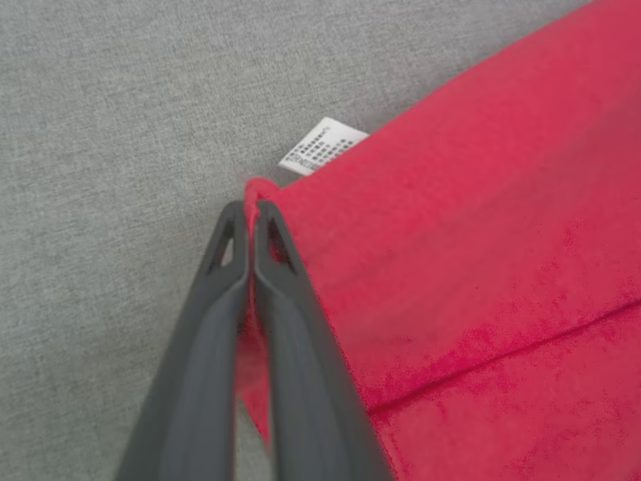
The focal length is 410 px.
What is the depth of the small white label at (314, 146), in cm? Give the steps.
Real size ≈ 3.4 cm
Edges: (284, 167), (348, 125)
Size in the image = √((348 - 284)² + (167 - 125)²) = 77 px
Depth = focal length × real size / size in the image = 410 × 3.4 / 77 = 18.1 cm
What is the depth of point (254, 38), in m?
0.187
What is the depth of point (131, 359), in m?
0.146
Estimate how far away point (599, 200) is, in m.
0.183
